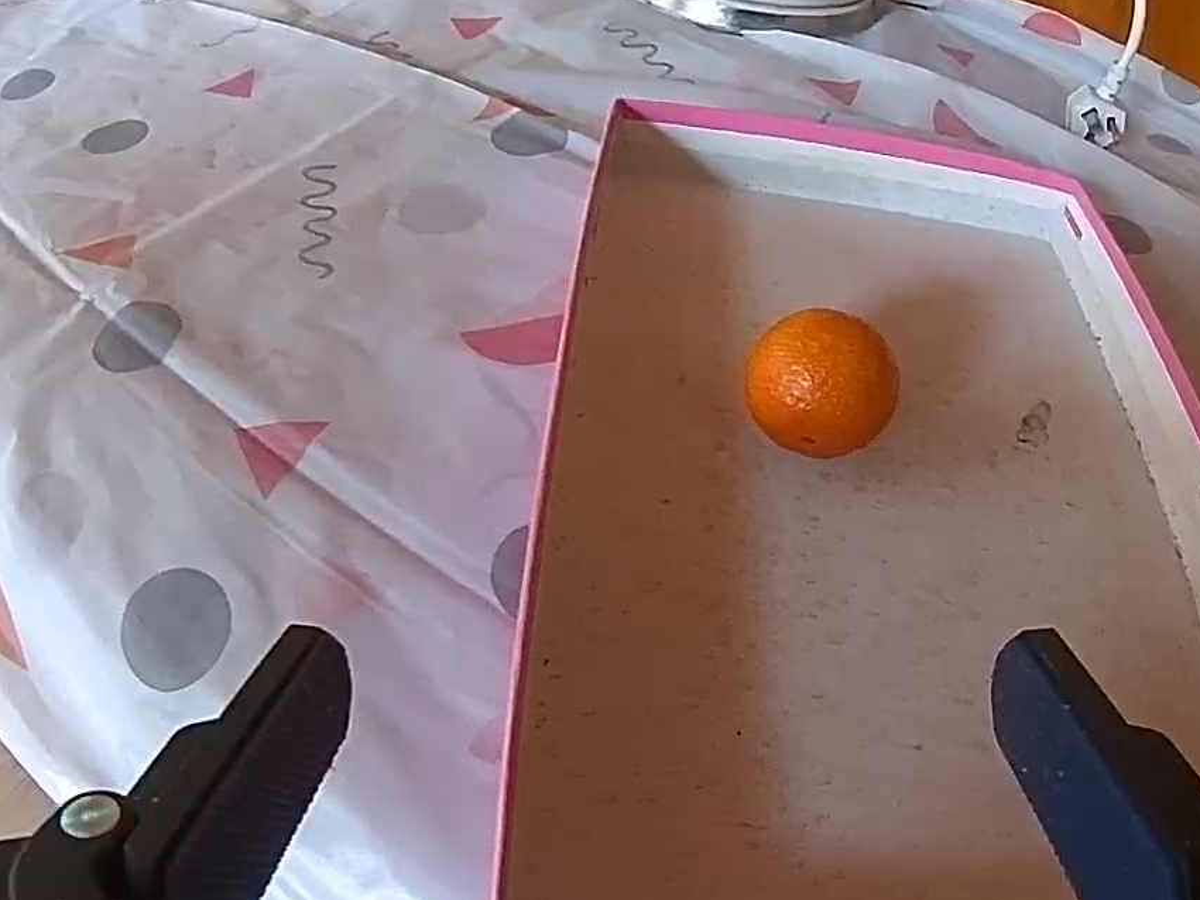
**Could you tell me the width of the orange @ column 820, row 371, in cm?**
Roughly 4 centimetres.

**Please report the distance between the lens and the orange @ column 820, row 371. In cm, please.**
Approximately 21 centimetres.

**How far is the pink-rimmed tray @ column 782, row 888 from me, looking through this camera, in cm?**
Roughly 15 centimetres from the viewpoint.

